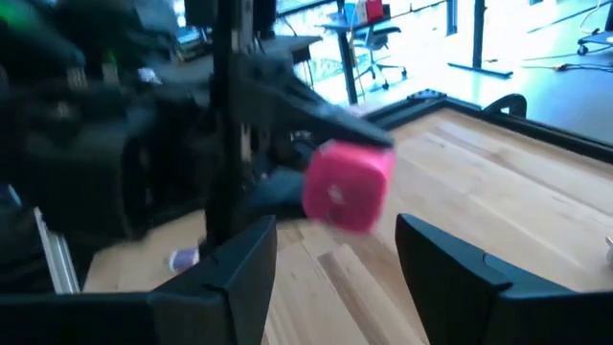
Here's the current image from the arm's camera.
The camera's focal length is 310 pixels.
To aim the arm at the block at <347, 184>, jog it 0.4 cm to the right and 0.4 cm up.
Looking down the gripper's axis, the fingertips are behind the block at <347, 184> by 2.7 cm.
